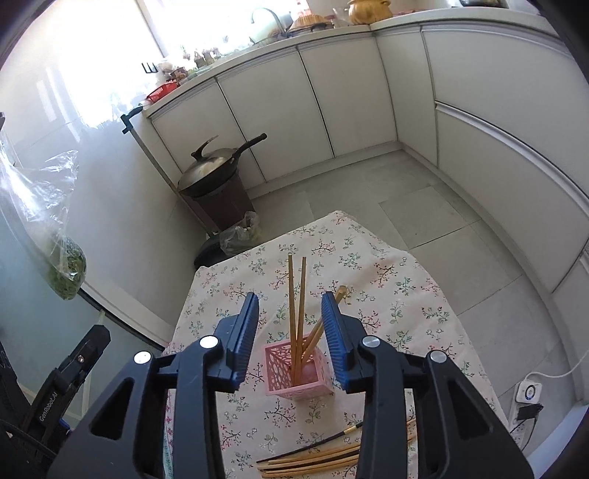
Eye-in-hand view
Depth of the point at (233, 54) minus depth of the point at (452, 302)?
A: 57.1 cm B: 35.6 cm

A

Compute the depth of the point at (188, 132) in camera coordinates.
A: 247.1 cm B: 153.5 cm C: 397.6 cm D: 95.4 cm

D

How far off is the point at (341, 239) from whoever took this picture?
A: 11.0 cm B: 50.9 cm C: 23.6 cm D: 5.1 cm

B

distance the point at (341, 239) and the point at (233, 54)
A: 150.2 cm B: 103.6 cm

A

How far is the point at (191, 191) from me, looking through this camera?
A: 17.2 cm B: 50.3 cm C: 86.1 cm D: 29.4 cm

C

